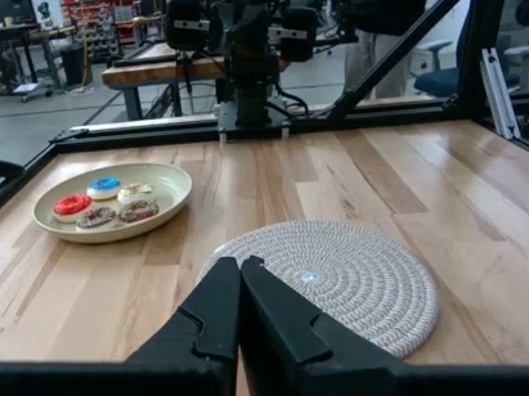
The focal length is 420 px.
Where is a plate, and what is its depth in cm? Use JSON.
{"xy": [171, 183], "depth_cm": 57.6}
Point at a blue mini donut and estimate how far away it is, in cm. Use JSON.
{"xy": [103, 184], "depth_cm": 55.6}
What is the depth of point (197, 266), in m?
0.419
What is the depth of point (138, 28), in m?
4.588
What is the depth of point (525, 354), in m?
0.287
